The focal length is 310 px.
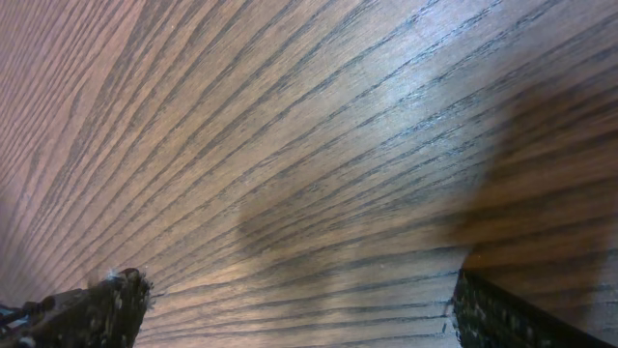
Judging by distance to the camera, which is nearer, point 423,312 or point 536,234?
point 536,234

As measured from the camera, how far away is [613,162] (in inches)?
2.88

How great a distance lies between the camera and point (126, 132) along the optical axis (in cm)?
15.8

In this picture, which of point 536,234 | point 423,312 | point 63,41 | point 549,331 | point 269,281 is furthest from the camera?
point 63,41

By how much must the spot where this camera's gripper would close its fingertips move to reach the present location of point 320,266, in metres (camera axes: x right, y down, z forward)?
(0.005, 0.001, 0.025)

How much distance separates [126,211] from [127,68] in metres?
0.08

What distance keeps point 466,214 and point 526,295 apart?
28mm

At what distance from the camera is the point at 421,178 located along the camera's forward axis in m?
0.10

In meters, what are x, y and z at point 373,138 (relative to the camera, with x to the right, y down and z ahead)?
(0.021, -0.011, 0.099)

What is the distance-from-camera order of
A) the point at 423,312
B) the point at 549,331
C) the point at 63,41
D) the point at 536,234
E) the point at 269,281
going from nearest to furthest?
the point at 549,331 → the point at 536,234 → the point at 423,312 → the point at 269,281 → the point at 63,41

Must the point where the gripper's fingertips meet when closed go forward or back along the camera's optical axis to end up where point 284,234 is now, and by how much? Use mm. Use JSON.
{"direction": "forward", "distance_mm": 30}

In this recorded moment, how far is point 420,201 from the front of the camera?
96 mm

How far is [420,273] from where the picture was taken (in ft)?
0.33

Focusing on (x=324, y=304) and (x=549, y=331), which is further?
(x=324, y=304)

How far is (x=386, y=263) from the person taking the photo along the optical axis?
0.349 feet

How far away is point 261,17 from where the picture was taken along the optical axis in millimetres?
108

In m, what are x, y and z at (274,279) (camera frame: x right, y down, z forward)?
(-0.013, 0.045, 0.132)

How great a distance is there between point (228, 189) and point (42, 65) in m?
0.15

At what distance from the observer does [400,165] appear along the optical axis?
0.318 feet

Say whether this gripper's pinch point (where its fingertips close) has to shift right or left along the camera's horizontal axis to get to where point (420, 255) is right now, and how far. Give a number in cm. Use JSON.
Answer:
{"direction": "right", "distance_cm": 3.7}

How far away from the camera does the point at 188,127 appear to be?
0.448 ft

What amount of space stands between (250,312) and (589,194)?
0.13m

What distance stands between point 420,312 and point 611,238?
5.6 centimetres

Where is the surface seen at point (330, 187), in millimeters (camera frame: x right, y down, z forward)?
(9, 5, 110)

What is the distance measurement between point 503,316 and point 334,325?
66 mm

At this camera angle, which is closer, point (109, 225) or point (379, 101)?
point (379, 101)

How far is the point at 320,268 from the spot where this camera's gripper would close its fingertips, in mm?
26
